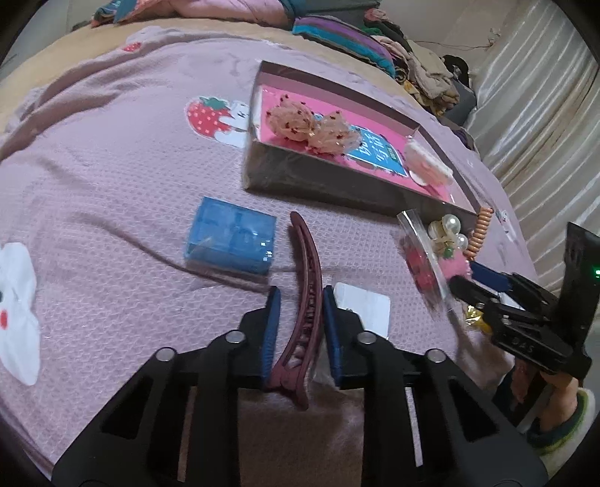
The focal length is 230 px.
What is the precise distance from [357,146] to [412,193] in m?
0.060

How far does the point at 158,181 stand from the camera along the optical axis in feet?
0.424

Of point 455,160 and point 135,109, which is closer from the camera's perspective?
point 135,109

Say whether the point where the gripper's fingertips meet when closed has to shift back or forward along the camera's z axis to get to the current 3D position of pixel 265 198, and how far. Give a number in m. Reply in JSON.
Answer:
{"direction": "forward", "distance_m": 0.025}

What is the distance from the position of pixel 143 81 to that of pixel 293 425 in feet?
1.113

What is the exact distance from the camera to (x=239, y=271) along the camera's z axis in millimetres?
112

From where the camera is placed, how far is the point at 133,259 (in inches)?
3.90

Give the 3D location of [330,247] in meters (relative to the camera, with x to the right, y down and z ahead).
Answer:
(0.021, 0.006, 0.154)

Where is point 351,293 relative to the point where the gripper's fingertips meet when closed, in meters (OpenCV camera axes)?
(0.032, 0.000, 0.008)

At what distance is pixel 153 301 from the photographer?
94 millimetres

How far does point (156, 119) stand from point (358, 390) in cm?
25.7

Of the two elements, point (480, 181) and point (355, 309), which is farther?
point (480, 181)

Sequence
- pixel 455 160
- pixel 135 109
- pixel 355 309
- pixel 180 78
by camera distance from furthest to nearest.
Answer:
pixel 455 160 → pixel 180 78 → pixel 135 109 → pixel 355 309

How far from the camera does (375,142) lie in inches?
10.87

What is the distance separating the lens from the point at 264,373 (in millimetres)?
64

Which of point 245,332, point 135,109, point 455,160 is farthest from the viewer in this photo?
point 455,160

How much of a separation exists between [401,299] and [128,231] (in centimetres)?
18.4

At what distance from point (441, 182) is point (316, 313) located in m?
0.247

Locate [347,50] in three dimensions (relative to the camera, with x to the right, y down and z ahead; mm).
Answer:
(238, -934, 841)

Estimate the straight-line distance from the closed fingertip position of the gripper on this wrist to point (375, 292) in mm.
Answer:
55

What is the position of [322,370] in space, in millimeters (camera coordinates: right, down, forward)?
(12, 69, 106)

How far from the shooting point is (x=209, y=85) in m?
0.212

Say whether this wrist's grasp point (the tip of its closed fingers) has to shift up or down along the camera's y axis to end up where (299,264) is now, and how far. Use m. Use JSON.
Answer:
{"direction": "up", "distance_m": 0.019}

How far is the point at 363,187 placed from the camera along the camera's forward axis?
16.4 cm

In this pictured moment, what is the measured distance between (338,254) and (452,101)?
203.5 cm

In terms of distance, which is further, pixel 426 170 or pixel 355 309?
pixel 426 170

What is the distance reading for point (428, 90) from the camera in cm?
127.3
